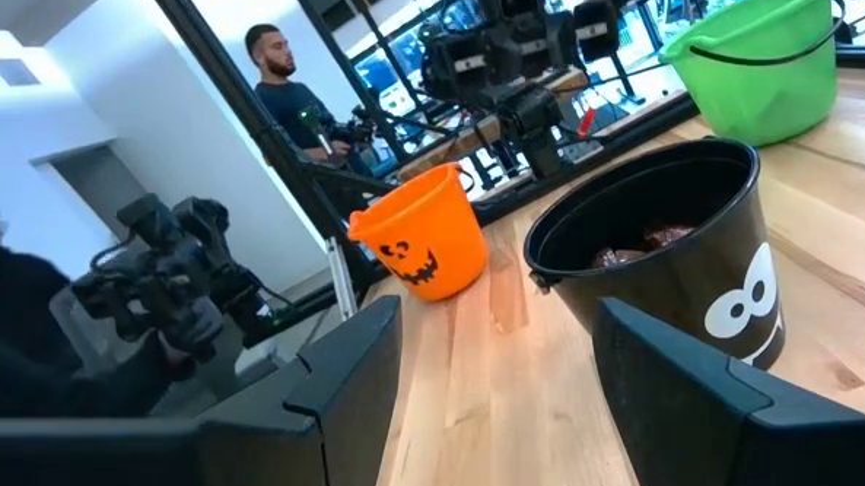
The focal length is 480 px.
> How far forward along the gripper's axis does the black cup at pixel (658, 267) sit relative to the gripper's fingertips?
11.6 centimetres.
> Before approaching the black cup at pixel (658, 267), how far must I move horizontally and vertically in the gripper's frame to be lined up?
Right: 8.4 centimetres and down: 3.7 centimetres.
